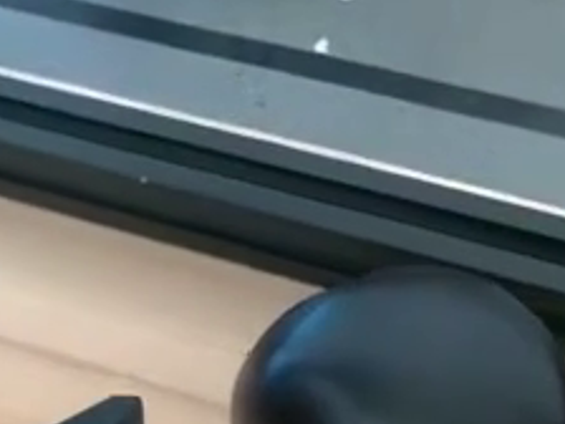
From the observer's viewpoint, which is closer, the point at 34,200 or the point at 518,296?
the point at 518,296

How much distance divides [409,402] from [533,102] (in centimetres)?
76.5

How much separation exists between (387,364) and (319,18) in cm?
83.3

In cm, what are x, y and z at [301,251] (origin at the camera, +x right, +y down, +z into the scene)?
(0.4, 0.9, 18.0)

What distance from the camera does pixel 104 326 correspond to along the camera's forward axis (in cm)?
17.5

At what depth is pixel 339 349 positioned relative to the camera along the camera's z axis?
0.118 m

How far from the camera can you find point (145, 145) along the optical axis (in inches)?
7.52

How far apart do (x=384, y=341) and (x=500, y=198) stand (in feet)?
0.233

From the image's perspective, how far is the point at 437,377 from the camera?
11.1cm

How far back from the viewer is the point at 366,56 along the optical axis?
0.876 meters

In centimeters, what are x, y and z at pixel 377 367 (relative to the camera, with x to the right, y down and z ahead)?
(1.4, 2.2, 11.4)

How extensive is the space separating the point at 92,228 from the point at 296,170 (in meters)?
0.051

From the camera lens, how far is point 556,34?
0.892m

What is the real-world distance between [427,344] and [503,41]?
0.826m

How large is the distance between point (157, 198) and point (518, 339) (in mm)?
95

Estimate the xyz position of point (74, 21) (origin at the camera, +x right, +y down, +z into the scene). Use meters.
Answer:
(-0.216, -0.197, 0.889)

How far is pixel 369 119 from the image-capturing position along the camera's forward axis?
2.680ft

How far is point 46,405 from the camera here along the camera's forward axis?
0.163 m

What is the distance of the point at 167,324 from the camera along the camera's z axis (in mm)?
175
